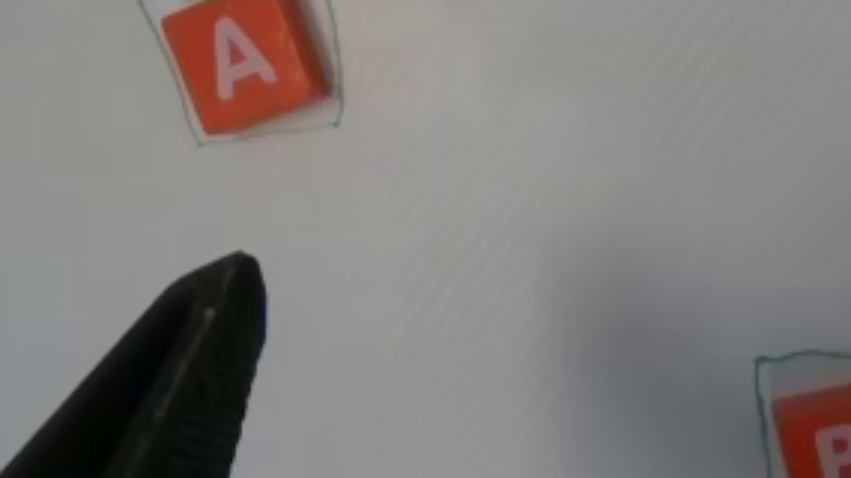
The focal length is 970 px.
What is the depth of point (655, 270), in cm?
24.5
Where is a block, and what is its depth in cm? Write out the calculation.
Pixel: (240, 37)
Endpoints: (185, 81), (307, 32)
Span in the image = √((307 − 185)² + (81 − 32)²) = 131 px
Physical span ≈ 3.2 cm
Depth = focal length × physical span / span in the image = 970 × 3.2 / 131 = 23.7 cm
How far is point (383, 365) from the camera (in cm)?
25.9
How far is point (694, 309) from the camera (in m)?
0.25
